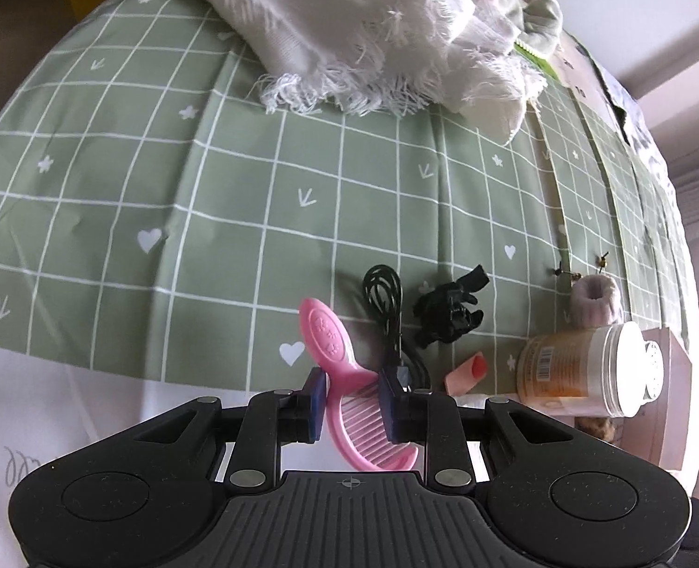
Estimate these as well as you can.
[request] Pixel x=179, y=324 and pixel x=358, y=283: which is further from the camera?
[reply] It would be pixel x=358, y=283.
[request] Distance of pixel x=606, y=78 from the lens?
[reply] 737 mm or so.
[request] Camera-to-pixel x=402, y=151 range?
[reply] Somewhere near 266 mm.
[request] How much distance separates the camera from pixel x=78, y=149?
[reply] 167 mm.
